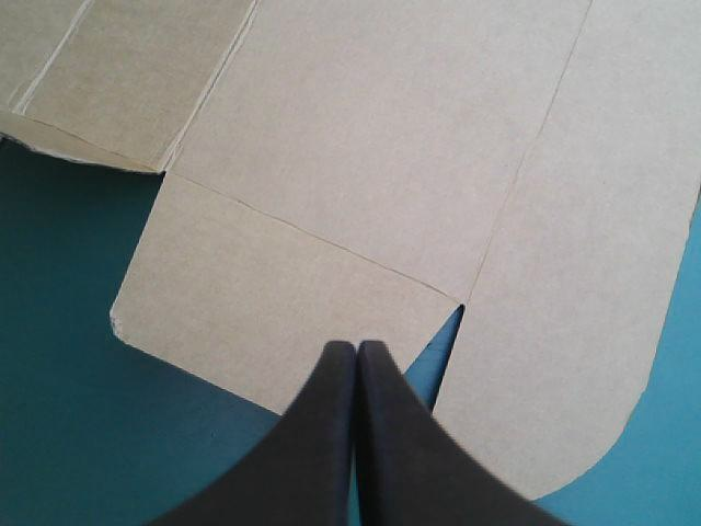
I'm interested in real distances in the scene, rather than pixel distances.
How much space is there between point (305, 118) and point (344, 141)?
2.5 cm

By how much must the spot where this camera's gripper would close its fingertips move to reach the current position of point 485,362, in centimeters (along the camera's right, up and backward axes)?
(6.5, -2.9, -14.3)

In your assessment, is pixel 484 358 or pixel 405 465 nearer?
pixel 405 465

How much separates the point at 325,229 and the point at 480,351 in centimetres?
9.8

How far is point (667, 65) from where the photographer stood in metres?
0.305

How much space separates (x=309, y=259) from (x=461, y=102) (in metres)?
0.120

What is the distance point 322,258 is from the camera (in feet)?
0.889

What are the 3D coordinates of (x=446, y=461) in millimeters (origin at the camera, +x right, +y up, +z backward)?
(13, -31, -74)

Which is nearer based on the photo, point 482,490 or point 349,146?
point 482,490

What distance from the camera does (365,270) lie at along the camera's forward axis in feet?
0.886

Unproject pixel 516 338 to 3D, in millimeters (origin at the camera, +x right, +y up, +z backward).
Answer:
(83, -50, -270)

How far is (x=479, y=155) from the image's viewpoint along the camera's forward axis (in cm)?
29.0

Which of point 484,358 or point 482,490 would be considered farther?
point 484,358

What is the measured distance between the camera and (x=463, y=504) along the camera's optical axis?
63mm

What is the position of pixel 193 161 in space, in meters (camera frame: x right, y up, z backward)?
(-0.081, 0.039, -0.282)

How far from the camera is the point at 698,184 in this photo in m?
0.285

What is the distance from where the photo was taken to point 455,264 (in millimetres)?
276

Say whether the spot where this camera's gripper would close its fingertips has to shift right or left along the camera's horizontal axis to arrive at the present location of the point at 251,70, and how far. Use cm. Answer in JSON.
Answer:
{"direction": "left", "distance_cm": 5.5}

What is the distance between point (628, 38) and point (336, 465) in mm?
319

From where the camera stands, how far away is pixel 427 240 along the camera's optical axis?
27.8 cm

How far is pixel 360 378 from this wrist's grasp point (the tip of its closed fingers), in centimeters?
2.3

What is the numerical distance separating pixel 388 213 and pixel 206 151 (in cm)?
10.0

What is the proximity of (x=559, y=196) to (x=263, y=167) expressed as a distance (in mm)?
158

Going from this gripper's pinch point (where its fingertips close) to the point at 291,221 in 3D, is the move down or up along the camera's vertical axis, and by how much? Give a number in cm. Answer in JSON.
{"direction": "up", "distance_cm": 4.0}

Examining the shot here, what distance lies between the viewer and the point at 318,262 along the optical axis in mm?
270
